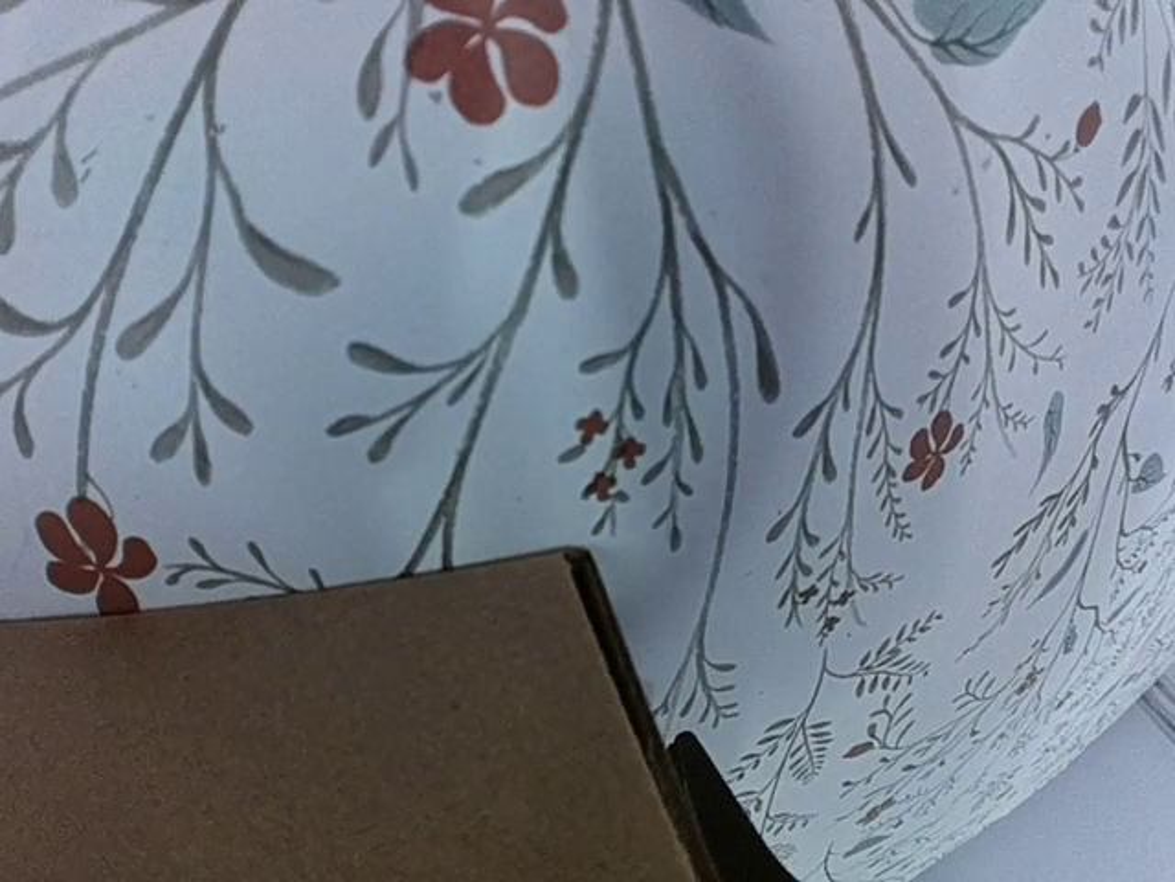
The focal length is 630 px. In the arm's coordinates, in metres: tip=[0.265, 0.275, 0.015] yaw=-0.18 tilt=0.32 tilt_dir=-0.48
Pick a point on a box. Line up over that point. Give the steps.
Box: pixel (447, 726)
Where the gripper would land: (582, 722)
Error right in the picture ≈ -0.020 m
Error up in the picture ≈ 0.034 m
Picture right, in the arm's axes = (cos(yaw), sin(yaw)) = (cos(-0.18), sin(-0.18)) = (0.984, -0.179)
Picture up, in the arm's axes = (-sin(yaw), cos(yaw)) = (0.179, 0.984)
Move = error right · picture right + error up · picture up = -0.020 · (0.984, -0.179) + 0.034 · (0.179, 0.984) = (-0.014, 0.037) m
Target = tip + move = (0.265, 0.275) + (-0.014, 0.037) = (0.251, 0.312) m
Distance to move = √((-0.014)² + 0.037²) = 0.040 m
Lined up to begin with (within 0.02 m)? 0.040 ≥ 0.02, so no
